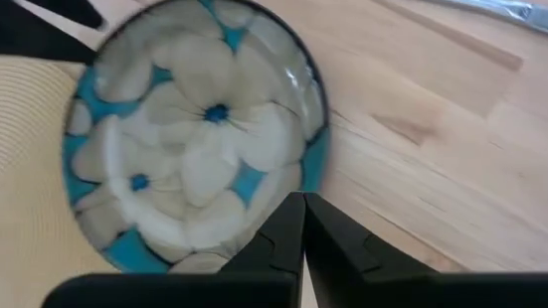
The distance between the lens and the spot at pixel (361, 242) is 6.9 cm.
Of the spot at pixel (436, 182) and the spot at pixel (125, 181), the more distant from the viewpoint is the spot at pixel (125, 181).
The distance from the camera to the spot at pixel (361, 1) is 23.3 cm.
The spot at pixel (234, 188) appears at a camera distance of 24.3 cm.
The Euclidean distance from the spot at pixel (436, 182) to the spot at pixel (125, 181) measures 23.4 cm.
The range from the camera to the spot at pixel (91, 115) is 26.2 cm.
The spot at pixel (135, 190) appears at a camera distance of 26.3 cm.
